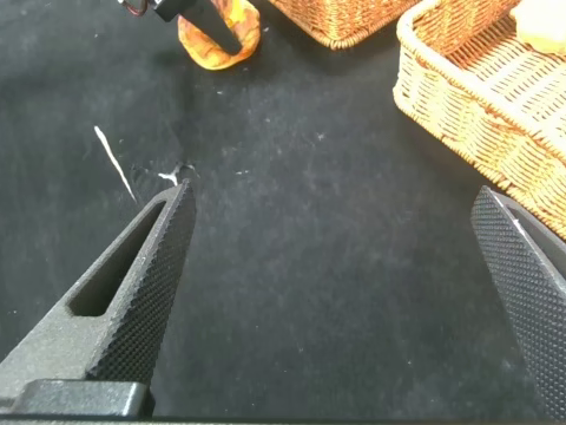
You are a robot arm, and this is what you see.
Input: Which is nearer to us in this shot, the surface at column 211, row 262 or the surface at column 76, row 332? Tell me briefly.
Output: The surface at column 76, row 332 is closer to the camera.
Input: Can you tell how far the surface at column 232, row 108 is from the camera? Tell me briefly.
Output: 36.2 centimeters from the camera.
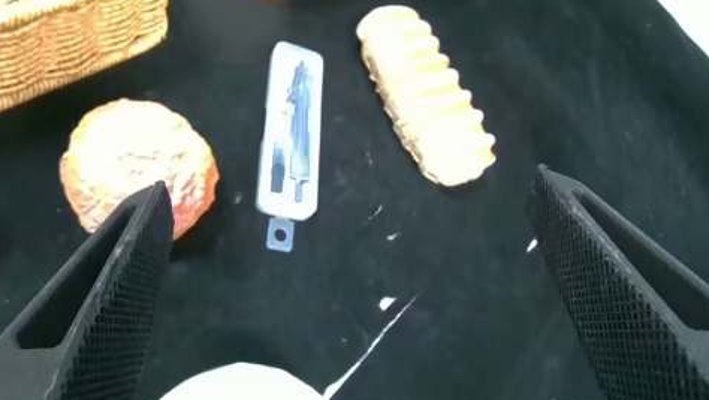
Input: Which is nearer to us in this shot, the surface at column 555, row 48 or the surface at column 112, row 202? Tell me briefly.
Output: The surface at column 112, row 202 is closer to the camera.
Input: Can you tell how far the surface at column 392, row 68 is from the camera? Tell me briefly.
Output: 35.1 centimeters from the camera.
